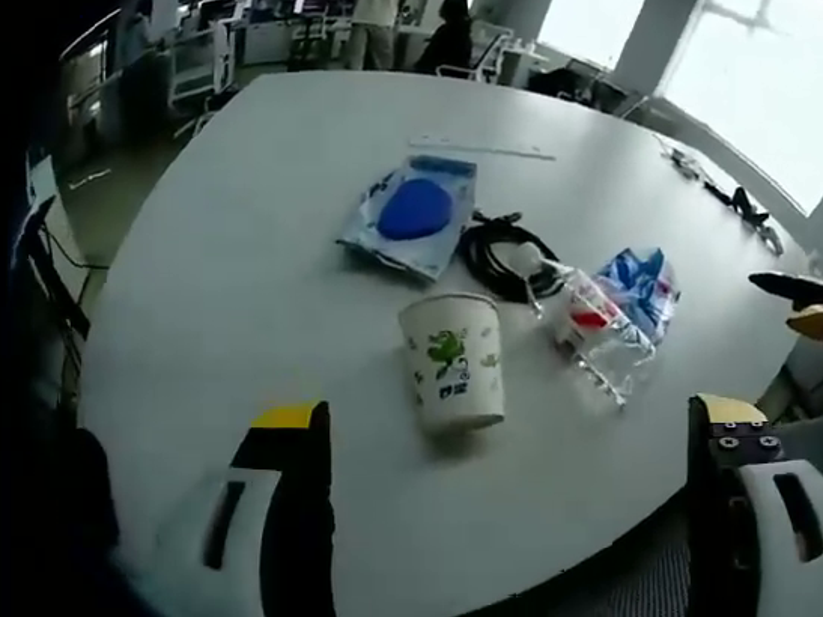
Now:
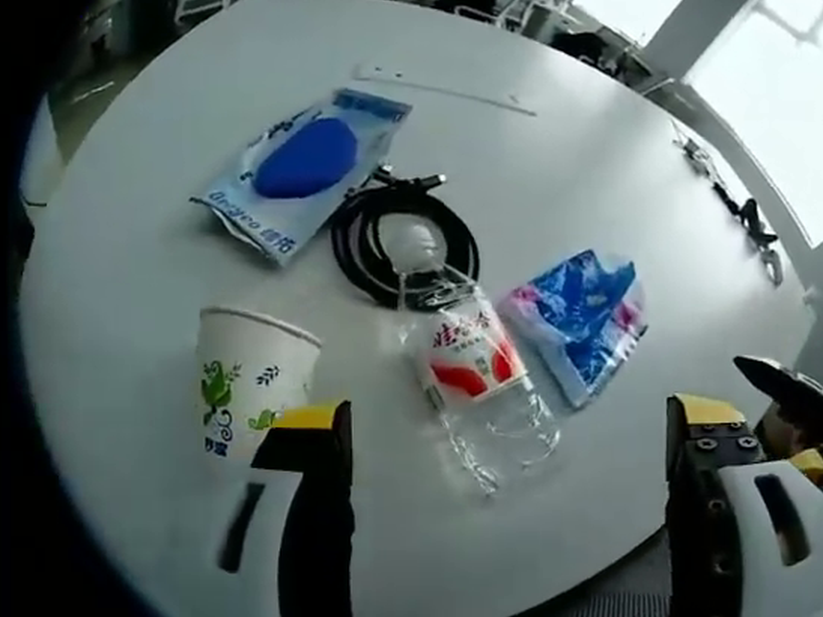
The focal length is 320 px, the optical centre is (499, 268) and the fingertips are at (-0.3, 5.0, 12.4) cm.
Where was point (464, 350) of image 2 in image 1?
[589, 302]
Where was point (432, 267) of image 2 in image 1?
[544, 267]
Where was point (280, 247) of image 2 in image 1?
[429, 270]
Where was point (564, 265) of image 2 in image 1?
[614, 261]
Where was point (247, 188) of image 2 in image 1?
[376, 234]
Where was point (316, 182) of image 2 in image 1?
[432, 225]
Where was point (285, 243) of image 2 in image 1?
[429, 268]
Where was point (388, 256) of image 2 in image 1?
[508, 268]
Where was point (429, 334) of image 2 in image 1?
[564, 300]
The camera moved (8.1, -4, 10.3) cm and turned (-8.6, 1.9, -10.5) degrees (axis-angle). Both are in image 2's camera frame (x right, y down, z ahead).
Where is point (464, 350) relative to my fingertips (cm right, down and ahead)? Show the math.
In image 1: (589, 302)
Lens distortion: small
Corrected for the turn = (589, 302) rotated by (8.6, -1.9, 10.5) degrees = (574, 269)
Disparity in x = 574 - 464 = 110 px
Pixels from centre = 574 - 499 = 75 px
Depth = (focal length * move right - pixels from centre * move ahead) / disparity = (320 * 8.1 - 75 * 10.3) / 110 = (2592 - 772.5) / 110 = 1819.5 / 110 = 16.5 cm
Right of the camera = (x - centre x) * depth / focal length = (464 - 499) * 16.5 / 320 = -1.8 cm
Down from the camera = (y - centre y) * depth / focal length = (350 - 268) * 16.5 / 320 = 4.2 cm
From the fingertips = (right, down, depth) - fingertips = (-1.8, 4.2, 16.5) - (-0.3, 5.0, 12.4) = (-1.5, -0.8, 4.1) cm
Is that point where the fingertips would close? no
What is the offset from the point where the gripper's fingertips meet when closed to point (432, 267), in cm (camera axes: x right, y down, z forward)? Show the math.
In image 1: (544, 267)
Lens distortion: small
Corrected for the turn = (544, 267) rotated by (8.6, -1.9, 10.5) degrees = (537, 226)
Disparity in x = 537 - 432 = 105 px
Pixels from centre = 537 - 499 = 38 px
Depth = (focal length * move right - pixels from centre * move ahead) / disparity = (320 * 8.1 - 38 * 10.3) / 105 = (2592 - 391.4) / 105 = 2200.6 / 105 = 21.0 cm
Right of the camera = (x - centre x) * depth / focal length = (432 - 499) * 21.0 / 320 = -4.4 cm
Down from the camera = (y - centre y) * depth / focal length = (267 - 268) * 21.0 / 320 = -0.1 cm
From the fingertips = (right, down, depth) - fingertips = (-4.4, -0.1, 21.0) - (-0.3, 5.0, 12.4) = (-4.1, -5.1, 8.6) cm
Is that point where the fingertips would close? no
